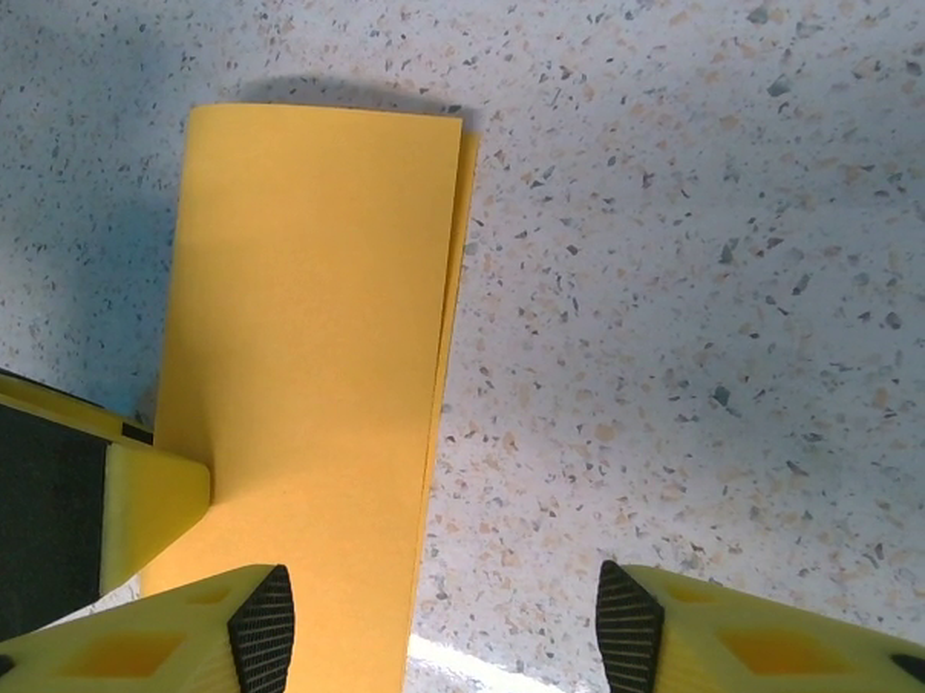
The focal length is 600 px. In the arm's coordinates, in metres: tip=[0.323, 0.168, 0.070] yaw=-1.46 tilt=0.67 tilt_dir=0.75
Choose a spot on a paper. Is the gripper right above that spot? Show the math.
Paper: at (320, 237)
Where the gripper would land: (551, 526)
Offset right in the picture ≈ -0.062 m
Offset up in the picture ≈ 0.078 m
Picture right, in the arm's axes = (cos(yaw), sin(yaw)) = (cos(-1.46), sin(-1.46)) = (0.111, -0.994)
Picture up, in the arm's axes = (-sin(yaw), cos(yaw)) = (0.994, 0.111)
Move = offset right × picture right + offset up × picture up = -0.062 × (0.111, -0.994) + 0.078 × (0.994, 0.111) = (0.071, 0.070) m
Goal = tip + move = (0.323, 0.168) + (0.071, 0.070) = (0.394, 0.238) m
Length of the move = √(0.071² + 0.070²) = 0.100 m
Lined up (within 0.02 m)? 0.100 ≥ 0.02, so no
